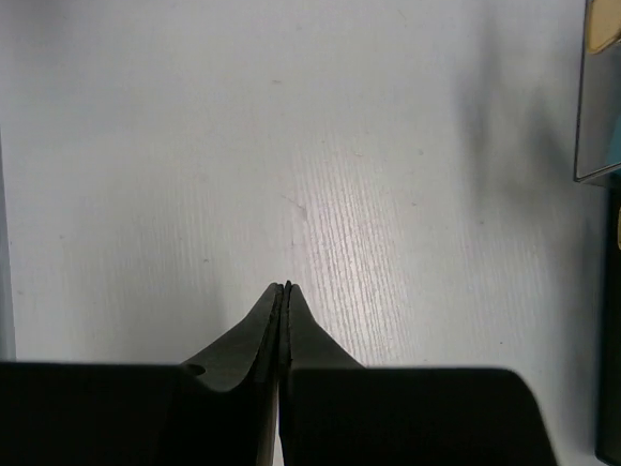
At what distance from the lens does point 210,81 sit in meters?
0.317

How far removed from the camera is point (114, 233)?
29.4 cm

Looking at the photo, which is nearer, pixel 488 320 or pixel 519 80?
pixel 488 320

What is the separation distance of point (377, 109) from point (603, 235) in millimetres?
202

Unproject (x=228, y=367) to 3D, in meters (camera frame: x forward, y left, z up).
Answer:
(0.076, 0.015, -0.025)

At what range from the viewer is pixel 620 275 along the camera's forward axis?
30.5 centimetres

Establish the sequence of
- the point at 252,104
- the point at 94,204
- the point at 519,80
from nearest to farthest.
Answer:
the point at 94,204 < the point at 252,104 < the point at 519,80

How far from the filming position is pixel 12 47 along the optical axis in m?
0.307

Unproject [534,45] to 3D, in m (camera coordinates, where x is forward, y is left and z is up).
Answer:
(0.347, -0.183, 0.153)

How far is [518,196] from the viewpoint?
32.7 cm

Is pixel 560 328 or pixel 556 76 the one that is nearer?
pixel 560 328

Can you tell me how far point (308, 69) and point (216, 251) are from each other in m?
0.156

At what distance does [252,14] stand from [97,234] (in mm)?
203

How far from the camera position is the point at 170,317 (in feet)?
0.949

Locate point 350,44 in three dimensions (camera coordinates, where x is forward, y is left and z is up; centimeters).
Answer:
(33.2, -3.1, 14.7)

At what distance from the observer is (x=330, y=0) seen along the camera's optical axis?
0.336 m

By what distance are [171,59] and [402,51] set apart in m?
0.178

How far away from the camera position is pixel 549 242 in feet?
1.062

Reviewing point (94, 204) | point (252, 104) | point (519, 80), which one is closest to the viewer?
point (94, 204)

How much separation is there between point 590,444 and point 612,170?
21.0 cm

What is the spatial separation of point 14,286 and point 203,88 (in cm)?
19.5

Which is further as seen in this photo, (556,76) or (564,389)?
(556,76)

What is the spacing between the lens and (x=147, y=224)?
0.297 m
